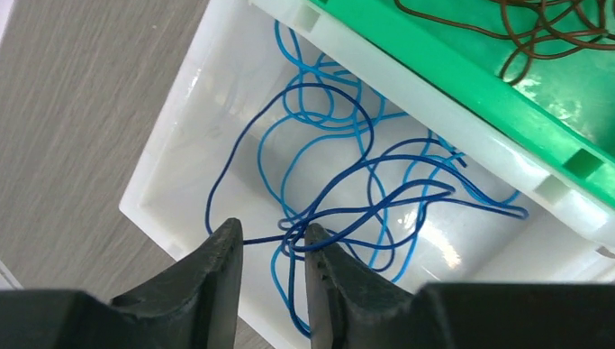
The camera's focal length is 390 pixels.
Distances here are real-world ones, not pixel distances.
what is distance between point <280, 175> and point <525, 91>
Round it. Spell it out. Thirteen centimetres
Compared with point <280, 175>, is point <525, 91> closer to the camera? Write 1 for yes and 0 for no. 1
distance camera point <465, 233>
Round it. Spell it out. Twenty centimetres
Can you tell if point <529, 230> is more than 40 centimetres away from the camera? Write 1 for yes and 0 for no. 0
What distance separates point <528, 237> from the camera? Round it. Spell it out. Nineteen centimetres
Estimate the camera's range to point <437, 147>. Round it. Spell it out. Nineteen centimetres
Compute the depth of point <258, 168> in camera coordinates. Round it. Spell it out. Twenty-two centimetres
